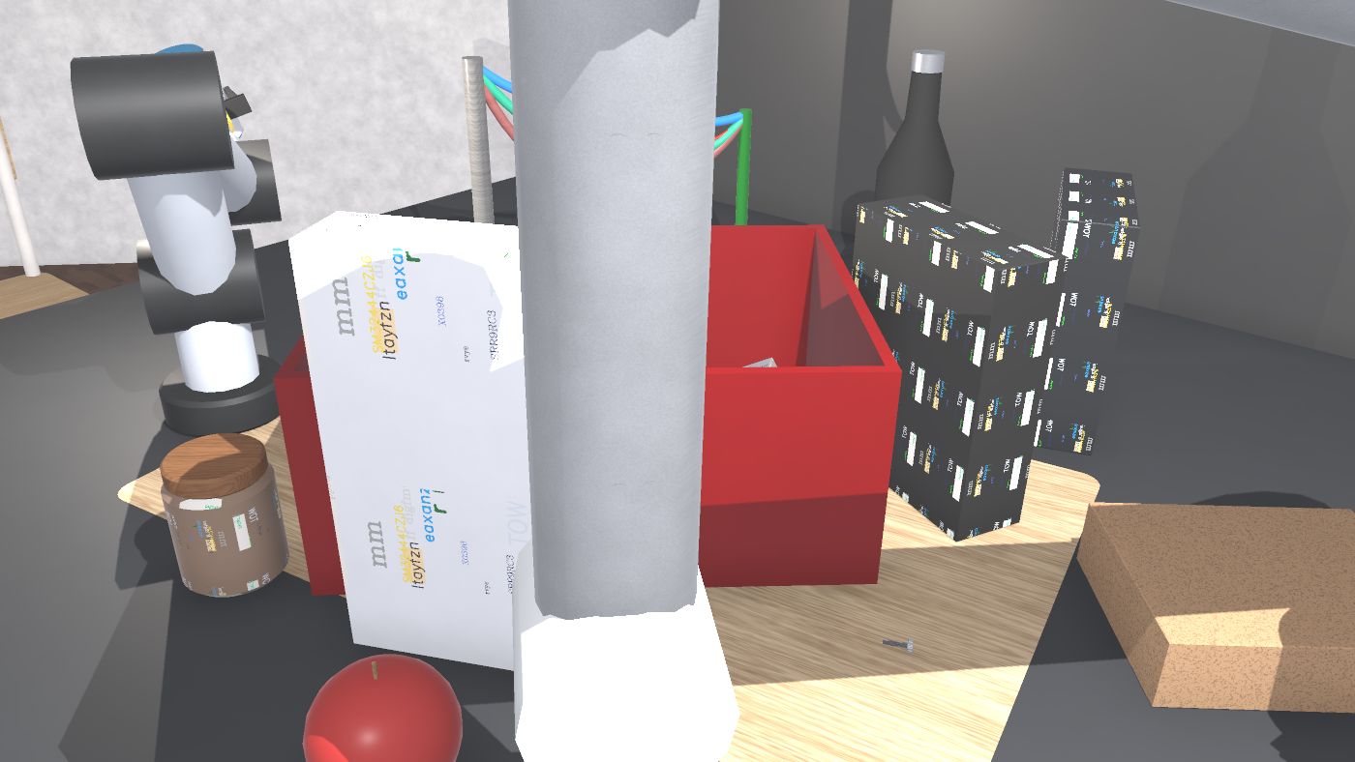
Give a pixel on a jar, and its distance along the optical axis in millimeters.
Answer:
[224,514], 705 millimeters

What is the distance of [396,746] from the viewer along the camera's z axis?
0.539 meters

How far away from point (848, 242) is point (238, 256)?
80.5cm

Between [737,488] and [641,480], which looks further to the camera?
[737,488]

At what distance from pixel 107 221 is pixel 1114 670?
3.725 meters

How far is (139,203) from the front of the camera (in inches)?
31.40

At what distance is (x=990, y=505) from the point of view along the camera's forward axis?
806 mm

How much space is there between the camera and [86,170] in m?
3.506

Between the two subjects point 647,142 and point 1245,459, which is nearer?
point 647,142

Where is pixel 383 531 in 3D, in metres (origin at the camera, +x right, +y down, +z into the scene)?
(-0.180, 0.092, 0.647)

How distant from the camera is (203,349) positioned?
92.2 cm

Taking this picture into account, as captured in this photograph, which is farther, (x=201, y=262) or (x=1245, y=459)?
(x=1245, y=459)

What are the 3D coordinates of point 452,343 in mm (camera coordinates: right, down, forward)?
(-123, -20, 577)

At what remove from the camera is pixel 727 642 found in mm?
702

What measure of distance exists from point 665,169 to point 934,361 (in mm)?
514

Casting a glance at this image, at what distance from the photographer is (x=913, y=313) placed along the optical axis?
80.0 cm

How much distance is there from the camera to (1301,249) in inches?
43.55

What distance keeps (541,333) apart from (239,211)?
0.821 metres
